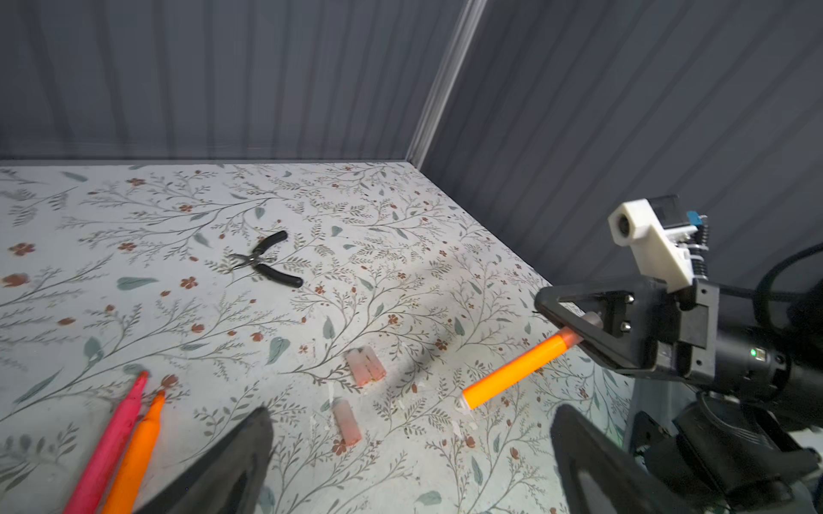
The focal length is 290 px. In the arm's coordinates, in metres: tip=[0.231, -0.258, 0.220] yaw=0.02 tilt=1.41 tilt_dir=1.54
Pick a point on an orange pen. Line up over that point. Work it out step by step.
Orange pen: at (517, 373)
Where the gripper would land: below the image
Error right in the image ≈ 0.121 m
Error up in the image ≈ 0.091 m
Image right, in the arm's axes = (cos(yaw), sin(yaw)) = (cos(0.02), sin(0.02)) = (1.000, 0.020)
Image up, in the arm's axes = (-sin(yaw), cos(yaw)) = (-0.020, 1.000)
Move = error right × image right + error up × image up = 0.121 × (1.000, 0.020) + 0.091 × (-0.020, 1.000) = (0.119, 0.093) m
New position = tip + move = (0.231, -0.258) + (0.119, 0.093) = (0.350, -0.165) m
Length of the move = √(0.119² + 0.093²) = 0.151 m
Already lined up (within 0.02 m)? 0.151 ≥ 0.02, so no
